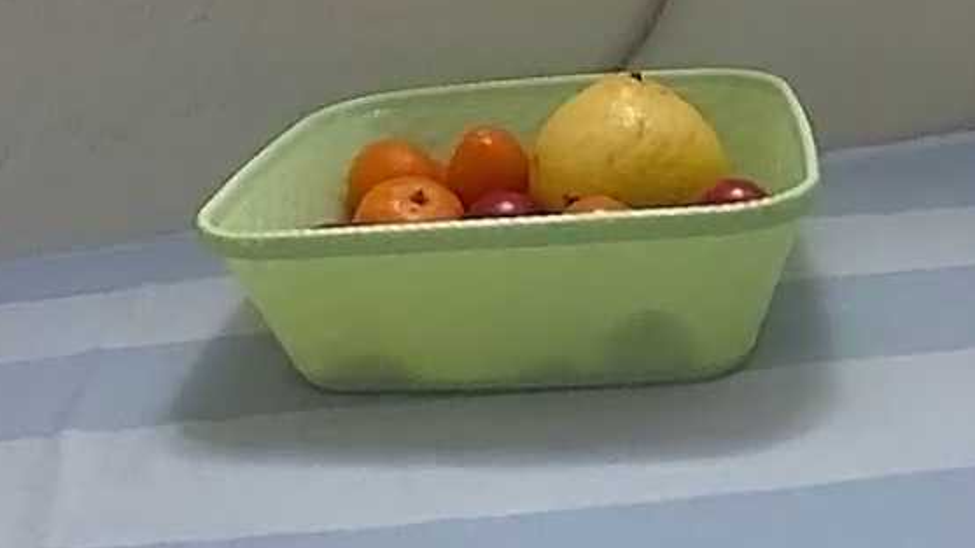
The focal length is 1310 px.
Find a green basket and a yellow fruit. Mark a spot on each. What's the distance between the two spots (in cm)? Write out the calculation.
Green basket: at (646, 291), depth ≈ 34.0 cm
Yellow fruit: at (636, 140), depth ≈ 40.7 cm
Difference across the image ≈ 5.6 cm
Depth difference = 40.7 - 34.0 = 6.7 cm
Straight-line distance = √(difference across the image² + depth difference²) = √(5.6² + 6.7²) = 8.7 cm
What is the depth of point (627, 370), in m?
0.36
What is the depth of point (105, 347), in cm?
44.7
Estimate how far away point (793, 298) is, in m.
0.40
